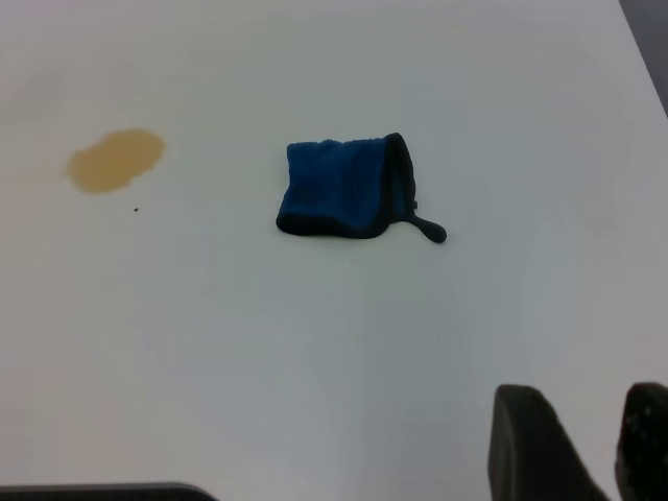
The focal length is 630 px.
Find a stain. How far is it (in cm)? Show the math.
Position in the image: (105, 167)
Edges: (74, 183), (158, 137)
Apparent span = sqrt((158 - 74)**2 + (183 - 137)**2) = 96 px
Physical span ~ 9.1 cm
Depth = focal length * physical span / apparent span = 630 * 9.1 / 96 = 59.7 cm
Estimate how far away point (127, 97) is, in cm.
66.6
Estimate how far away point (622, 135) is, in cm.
62.2
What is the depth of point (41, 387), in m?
0.494
